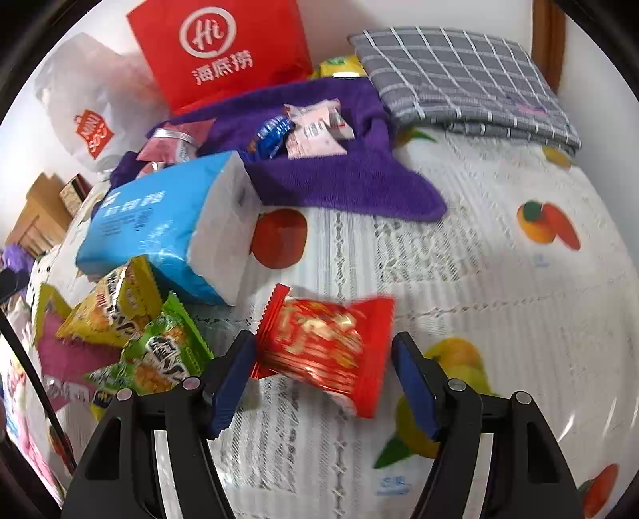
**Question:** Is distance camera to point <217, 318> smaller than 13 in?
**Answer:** Yes

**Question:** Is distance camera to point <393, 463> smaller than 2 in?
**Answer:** No

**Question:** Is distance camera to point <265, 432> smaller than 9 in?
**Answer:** Yes

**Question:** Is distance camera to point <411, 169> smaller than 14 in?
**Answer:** Yes

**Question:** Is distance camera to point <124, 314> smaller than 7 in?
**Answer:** Yes

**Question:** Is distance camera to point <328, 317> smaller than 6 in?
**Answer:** Yes

